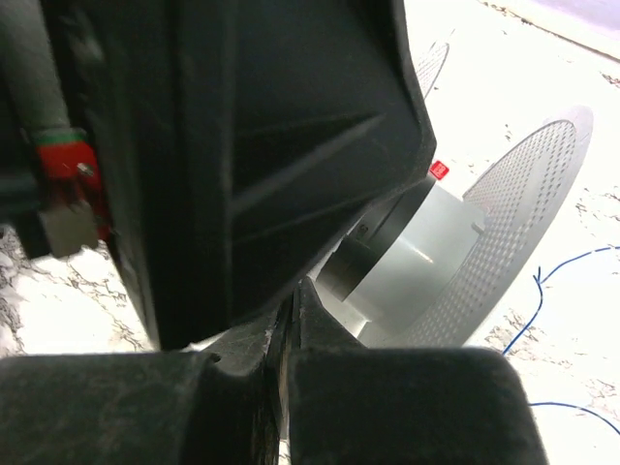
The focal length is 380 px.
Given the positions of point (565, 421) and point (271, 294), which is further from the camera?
point (565, 421)

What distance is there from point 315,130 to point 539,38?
0.359 meters

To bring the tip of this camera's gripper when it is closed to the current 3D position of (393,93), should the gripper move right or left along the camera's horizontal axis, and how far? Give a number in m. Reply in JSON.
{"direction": "right", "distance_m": 0.023}

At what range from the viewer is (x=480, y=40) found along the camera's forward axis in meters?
0.327

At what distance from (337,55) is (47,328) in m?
0.344

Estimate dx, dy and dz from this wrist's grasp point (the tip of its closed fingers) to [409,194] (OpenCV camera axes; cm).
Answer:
(4.9, -3.8, 2.1)

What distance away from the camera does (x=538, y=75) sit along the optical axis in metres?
0.321

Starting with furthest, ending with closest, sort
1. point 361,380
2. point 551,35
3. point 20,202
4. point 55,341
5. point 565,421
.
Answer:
point 551,35
point 55,341
point 565,421
point 20,202
point 361,380

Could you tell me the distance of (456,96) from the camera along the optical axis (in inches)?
12.62

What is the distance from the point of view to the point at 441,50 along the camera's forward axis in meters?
0.327

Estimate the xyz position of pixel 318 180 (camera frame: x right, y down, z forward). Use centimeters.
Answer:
(0.1, -1.1, 7.4)

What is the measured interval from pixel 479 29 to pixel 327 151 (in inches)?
13.24

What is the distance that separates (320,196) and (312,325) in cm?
3.4

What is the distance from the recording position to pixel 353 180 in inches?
3.22

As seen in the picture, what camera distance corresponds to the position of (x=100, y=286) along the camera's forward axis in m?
0.309

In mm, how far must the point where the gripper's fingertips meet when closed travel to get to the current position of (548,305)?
242

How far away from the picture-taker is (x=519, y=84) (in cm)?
32.0

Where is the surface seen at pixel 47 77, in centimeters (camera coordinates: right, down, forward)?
(-4.0, -2.4, 5.7)

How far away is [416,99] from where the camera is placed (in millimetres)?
83

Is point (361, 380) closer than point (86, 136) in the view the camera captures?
Yes

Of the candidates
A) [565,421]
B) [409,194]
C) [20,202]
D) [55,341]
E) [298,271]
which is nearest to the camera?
[20,202]

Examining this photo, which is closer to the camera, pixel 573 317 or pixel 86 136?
pixel 86 136

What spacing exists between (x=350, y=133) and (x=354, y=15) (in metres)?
0.020

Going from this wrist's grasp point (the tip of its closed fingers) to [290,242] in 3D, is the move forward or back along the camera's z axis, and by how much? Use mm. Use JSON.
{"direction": "back", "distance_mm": 76}

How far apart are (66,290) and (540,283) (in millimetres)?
382

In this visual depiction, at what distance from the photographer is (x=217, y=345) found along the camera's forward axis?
81mm

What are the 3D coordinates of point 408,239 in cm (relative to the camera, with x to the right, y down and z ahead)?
(4.2, 0.2, 16.7)
